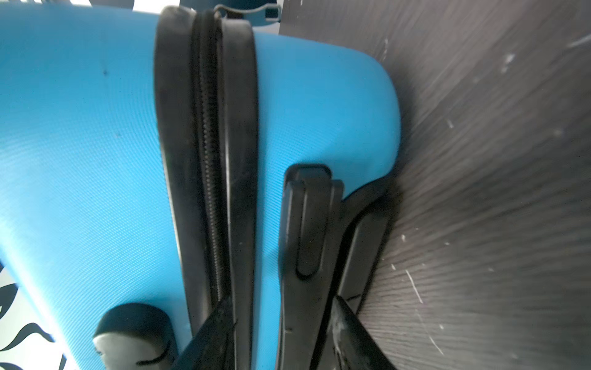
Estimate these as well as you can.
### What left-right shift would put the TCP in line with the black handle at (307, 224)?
Right 11 mm.

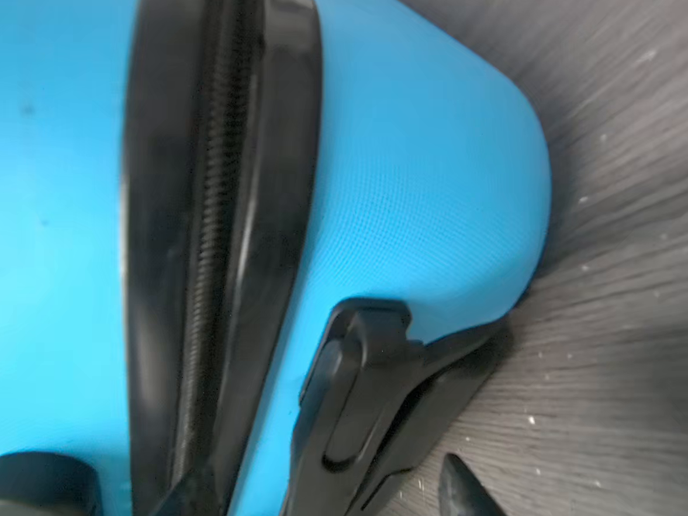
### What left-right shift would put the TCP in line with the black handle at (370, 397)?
Right 11 mm.

